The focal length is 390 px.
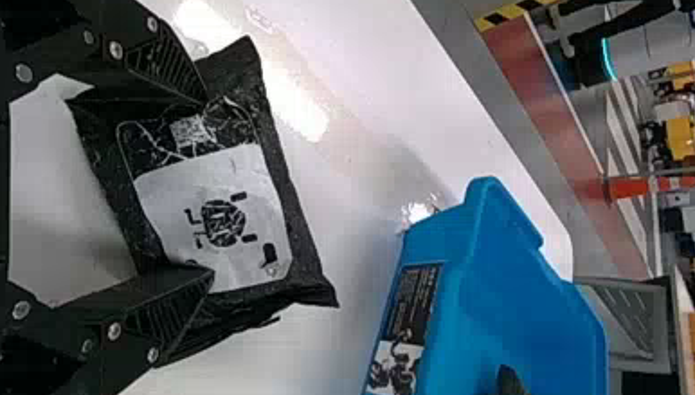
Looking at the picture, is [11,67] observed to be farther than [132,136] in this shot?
No

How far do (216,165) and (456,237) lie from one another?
0.164 meters

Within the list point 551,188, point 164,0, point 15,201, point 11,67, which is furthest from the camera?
point 551,188

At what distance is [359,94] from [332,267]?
0.134m

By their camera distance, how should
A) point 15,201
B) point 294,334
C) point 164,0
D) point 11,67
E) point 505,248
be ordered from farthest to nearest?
point 505,248 → point 294,334 → point 164,0 → point 15,201 → point 11,67

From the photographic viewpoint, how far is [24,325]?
3.41 inches

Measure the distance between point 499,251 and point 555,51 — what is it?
3.805 metres

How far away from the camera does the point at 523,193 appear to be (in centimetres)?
52.7

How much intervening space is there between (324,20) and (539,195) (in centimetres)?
43.5

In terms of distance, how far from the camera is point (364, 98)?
11.94 inches

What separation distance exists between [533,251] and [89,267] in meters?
0.320

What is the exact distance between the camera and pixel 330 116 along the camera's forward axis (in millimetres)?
275

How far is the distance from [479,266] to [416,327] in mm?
142

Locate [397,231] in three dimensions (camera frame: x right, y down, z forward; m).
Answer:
(0.039, 0.027, 0.314)

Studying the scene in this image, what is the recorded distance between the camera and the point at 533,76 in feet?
9.885

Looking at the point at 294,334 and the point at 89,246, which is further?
the point at 294,334

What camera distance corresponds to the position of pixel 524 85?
2837mm

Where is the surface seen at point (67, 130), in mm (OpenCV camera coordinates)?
(-118, -28, 159)

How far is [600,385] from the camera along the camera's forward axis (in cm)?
42.3

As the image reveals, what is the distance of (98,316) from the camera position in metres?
0.105

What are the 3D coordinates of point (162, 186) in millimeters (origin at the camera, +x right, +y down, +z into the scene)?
(-81, -5, 168)

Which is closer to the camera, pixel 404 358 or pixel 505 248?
pixel 404 358

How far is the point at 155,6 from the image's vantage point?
0.192 metres
